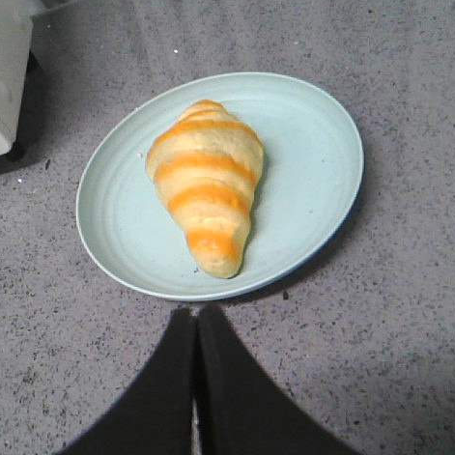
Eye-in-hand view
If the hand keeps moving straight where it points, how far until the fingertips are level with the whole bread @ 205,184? 0.185 meters
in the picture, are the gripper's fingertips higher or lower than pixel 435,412 higher
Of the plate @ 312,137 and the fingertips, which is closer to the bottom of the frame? the fingertips
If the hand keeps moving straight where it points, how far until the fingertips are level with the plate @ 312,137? 0.240 meters
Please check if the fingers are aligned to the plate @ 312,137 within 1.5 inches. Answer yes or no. no
